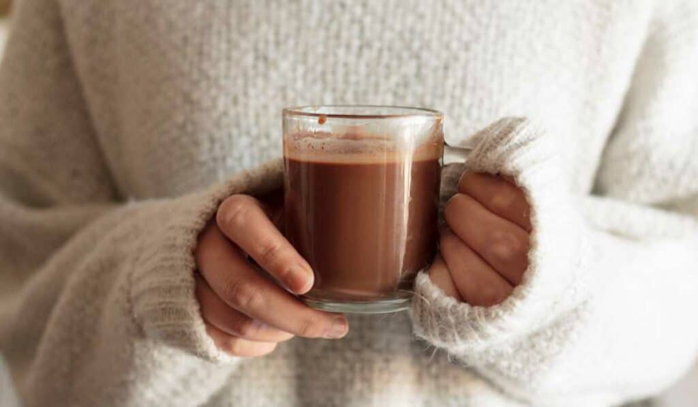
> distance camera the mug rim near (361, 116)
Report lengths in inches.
Depth: 16.0 in.
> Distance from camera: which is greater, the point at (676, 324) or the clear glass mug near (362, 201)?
The point at (676, 324) is the more distant one.
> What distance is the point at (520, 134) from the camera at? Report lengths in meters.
0.417 m.
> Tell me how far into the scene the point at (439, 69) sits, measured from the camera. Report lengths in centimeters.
Maybe 55.9 cm.
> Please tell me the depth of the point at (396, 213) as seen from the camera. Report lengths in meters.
Close to 0.428 m.
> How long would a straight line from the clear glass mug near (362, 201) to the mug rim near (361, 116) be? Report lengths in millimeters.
roughly 43 mm
